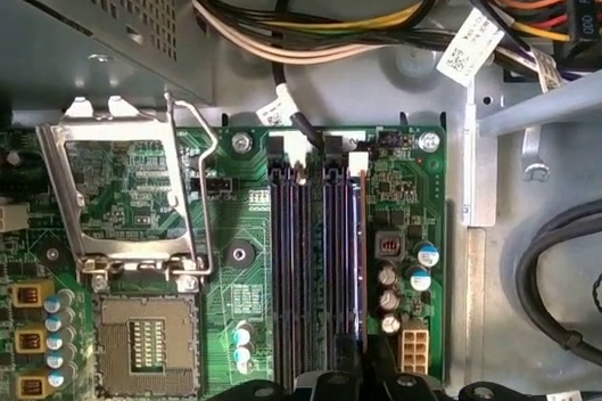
Question: From this photo, how wide is the open CPU socket seen at column 143, row 345 in metres? Tell me briefly.
Answer: I'd put it at 0.040 meters.

Question: Need depth of the open CPU socket seen at column 143, row 345 from the camera. [metres] Tell me briefly.
Answer: That's 0.180 meters.

Question: Please report the distance between the lens and the green motherboard seen at column 241, row 260. [metres] Tell me briefly.
Answer: About 0.177 meters from the camera.

